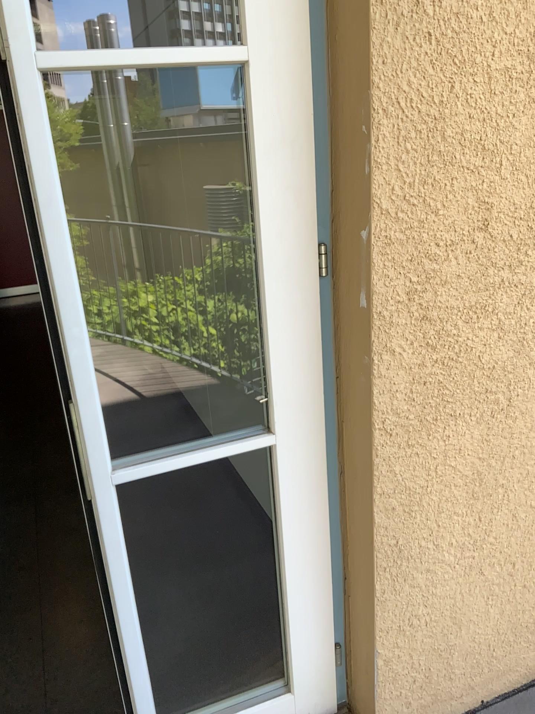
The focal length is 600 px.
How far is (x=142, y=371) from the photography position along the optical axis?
440cm

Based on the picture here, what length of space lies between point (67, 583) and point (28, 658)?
35 centimetres

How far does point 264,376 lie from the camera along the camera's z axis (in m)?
1.31

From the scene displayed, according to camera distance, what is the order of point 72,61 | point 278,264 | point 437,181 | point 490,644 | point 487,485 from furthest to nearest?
point 490,644 → point 487,485 → point 278,264 → point 437,181 → point 72,61

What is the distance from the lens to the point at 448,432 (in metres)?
1.36

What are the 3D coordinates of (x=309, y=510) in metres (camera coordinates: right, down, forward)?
(0.11, 0.39, 1.46)

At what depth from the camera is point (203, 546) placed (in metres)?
2.42

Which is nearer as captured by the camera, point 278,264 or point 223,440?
point 278,264

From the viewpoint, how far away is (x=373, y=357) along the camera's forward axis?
120 cm

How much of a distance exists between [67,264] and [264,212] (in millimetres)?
392

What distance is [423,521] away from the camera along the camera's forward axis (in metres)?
1.41

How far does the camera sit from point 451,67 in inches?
42.6

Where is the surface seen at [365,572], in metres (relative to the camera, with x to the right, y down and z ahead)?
(0.24, 0.54, 1.44)

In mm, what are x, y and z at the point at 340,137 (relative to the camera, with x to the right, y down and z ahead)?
(143, -412, 1157)

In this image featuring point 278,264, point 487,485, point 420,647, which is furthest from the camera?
point 420,647

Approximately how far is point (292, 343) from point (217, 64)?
0.57 meters

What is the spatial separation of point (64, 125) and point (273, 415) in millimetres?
717

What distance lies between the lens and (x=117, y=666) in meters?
1.49

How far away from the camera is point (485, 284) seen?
126 centimetres

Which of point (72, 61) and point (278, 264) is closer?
point (72, 61)

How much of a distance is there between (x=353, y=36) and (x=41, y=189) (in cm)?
60

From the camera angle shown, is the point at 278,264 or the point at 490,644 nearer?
the point at 278,264

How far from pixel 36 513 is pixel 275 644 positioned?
143 cm
